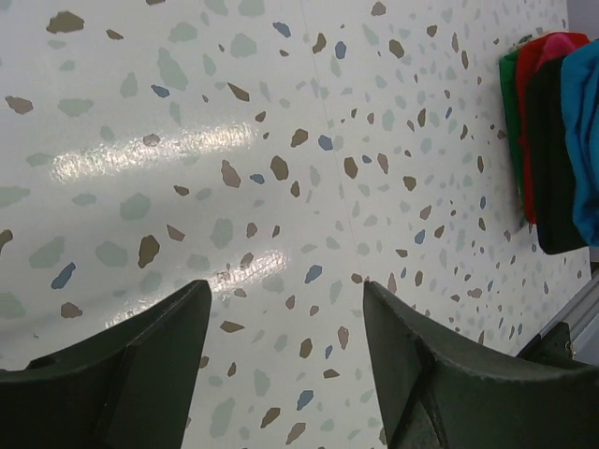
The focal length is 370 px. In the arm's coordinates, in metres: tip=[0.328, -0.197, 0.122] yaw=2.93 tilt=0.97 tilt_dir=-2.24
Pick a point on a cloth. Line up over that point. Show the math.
Cloth: at (554, 182)
Spot straight below the gripper: (199, 262)
Gap right in the image ~ 0.374 m
Gap up in the image ~ 0.072 m
Image right, in the arm's axes = (cos(yaw), sin(yaw)) = (cos(2.93), sin(2.93)) = (-0.978, 0.210)
Image up, in the arm's axes = (-sin(yaw), cos(yaw)) = (-0.210, -0.978)
Move = gap right * image right + gap up * image up = 0.374 * (-0.978, 0.210) + 0.072 * (-0.210, -0.978) = (-0.381, 0.008) m
Target = tip + move = (0.328, -0.197) + (-0.381, 0.008) = (-0.053, -0.189) m
Length of the move = sqrt((-0.381)**2 + 0.008**2) = 0.381 m
Lined up to begin with (within 0.02 m)? 0.381 >= 0.02, so no
